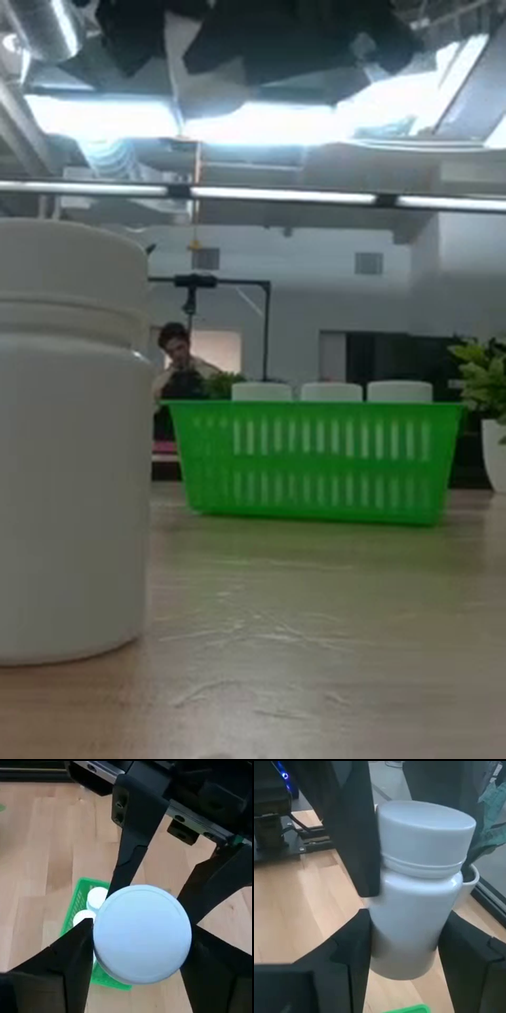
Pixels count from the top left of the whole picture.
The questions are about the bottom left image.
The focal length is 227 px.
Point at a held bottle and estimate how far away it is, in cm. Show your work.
Pixel: (142, 932)
Edges: (142, 885), (142, 984)
Apparent size = 984 − 885 = 99 px
Actual size ≈ 3.4 cm
Depth = focal length × actual size ÷ apparent size = 227 × 3.4 ÷ 99 = 7.8 cm
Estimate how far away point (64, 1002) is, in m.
0.055
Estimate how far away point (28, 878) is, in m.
0.432
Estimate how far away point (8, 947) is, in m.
0.367
